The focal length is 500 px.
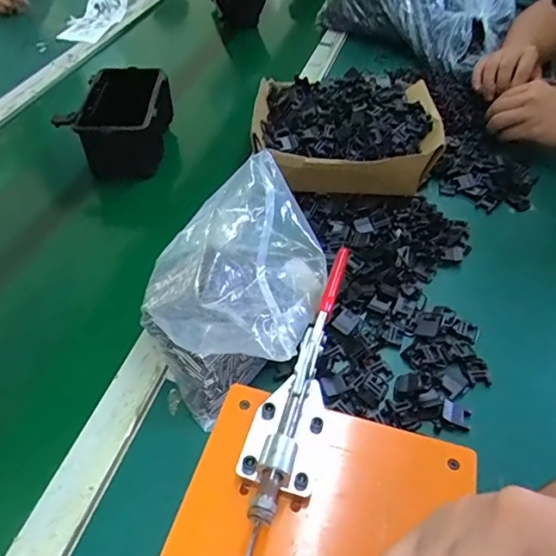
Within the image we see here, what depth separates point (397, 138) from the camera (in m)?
0.601

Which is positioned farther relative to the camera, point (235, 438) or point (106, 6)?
point (106, 6)

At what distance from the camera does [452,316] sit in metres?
0.508

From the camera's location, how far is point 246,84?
1.099m

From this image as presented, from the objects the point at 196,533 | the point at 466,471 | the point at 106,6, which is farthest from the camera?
the point at 106,6

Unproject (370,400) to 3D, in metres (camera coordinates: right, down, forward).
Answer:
(0.082, 0.109, 0.445)

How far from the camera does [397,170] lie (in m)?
0.574

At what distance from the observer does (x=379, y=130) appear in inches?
23.63

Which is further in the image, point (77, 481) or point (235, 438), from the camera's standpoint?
point (77, 481)

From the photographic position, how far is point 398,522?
31.0 cm

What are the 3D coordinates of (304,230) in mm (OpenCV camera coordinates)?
(23, -42, 443)

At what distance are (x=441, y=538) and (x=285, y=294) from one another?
25.5 cm

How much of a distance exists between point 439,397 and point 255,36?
0.832 m

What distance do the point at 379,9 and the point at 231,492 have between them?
0.848m

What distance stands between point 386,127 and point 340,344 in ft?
0.936

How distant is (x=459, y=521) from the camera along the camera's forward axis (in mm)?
150

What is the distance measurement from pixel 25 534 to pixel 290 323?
0.255m

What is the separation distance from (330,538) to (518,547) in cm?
19.8

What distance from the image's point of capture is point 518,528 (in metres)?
0.132

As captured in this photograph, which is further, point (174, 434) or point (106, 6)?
point (106, 6)

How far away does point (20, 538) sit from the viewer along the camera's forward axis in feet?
1.227

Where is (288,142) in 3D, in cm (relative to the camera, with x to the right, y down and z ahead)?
(1.3, -16.5, 60.9)

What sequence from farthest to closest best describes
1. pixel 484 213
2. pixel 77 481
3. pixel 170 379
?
1. pixel 484 213
2. pixel 170 379
3. pixel 77 481
